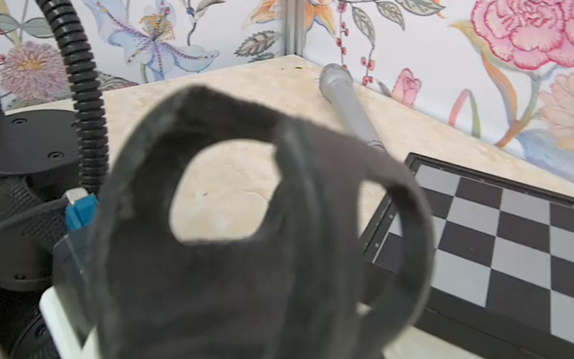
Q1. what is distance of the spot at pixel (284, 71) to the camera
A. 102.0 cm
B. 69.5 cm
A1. B. 69.5 cm

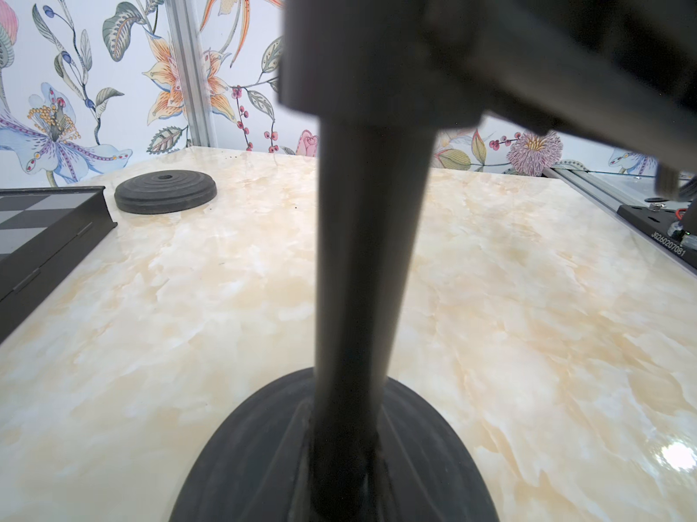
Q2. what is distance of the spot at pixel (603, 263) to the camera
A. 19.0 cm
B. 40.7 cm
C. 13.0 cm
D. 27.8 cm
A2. D. 27.8 cm

